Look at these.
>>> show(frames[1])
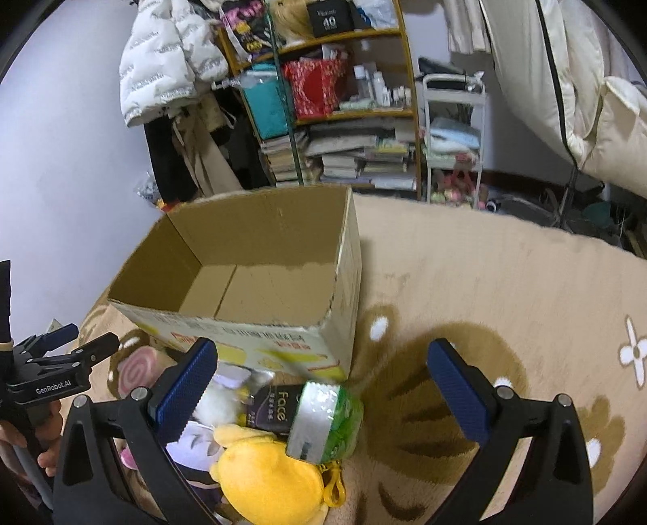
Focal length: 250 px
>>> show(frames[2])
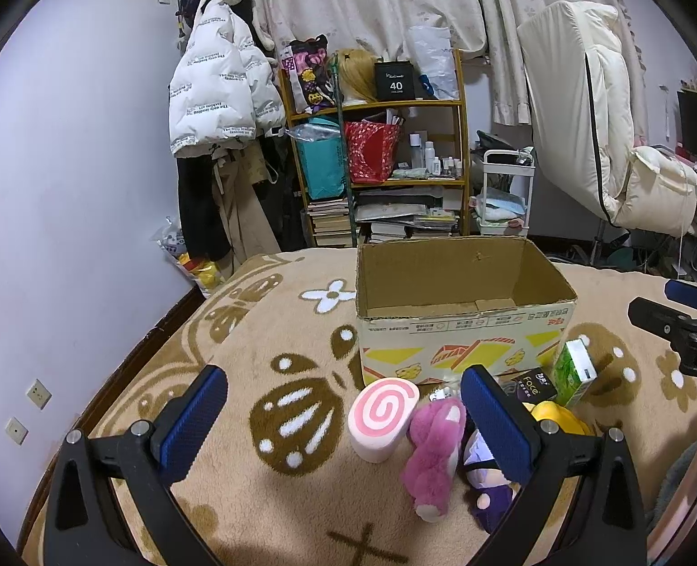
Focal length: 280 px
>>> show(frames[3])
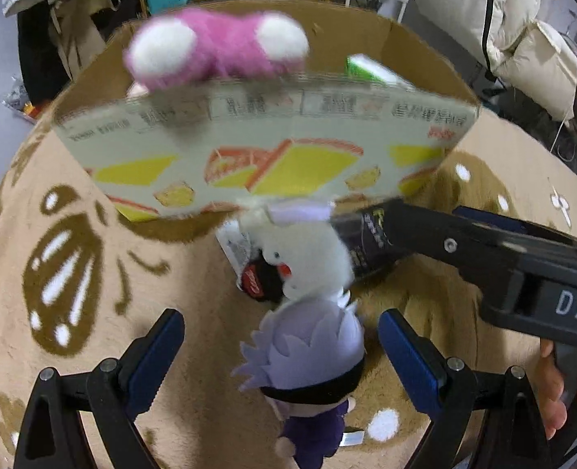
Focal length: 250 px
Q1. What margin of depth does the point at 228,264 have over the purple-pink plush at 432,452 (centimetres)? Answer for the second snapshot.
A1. Roughly 96.1 centimetres farther from the camera.

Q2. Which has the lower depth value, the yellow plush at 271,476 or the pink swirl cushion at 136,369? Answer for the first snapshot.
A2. Should be the yellow plush.

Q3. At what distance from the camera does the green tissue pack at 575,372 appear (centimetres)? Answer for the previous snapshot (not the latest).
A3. About 20.0 centimetres.

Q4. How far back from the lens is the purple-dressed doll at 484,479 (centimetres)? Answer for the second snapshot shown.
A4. Estimated at 16.7 centimetres.

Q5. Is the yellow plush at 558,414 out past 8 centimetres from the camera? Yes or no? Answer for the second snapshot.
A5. Yes

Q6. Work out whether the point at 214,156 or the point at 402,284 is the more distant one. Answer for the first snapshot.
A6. the point at 214,156

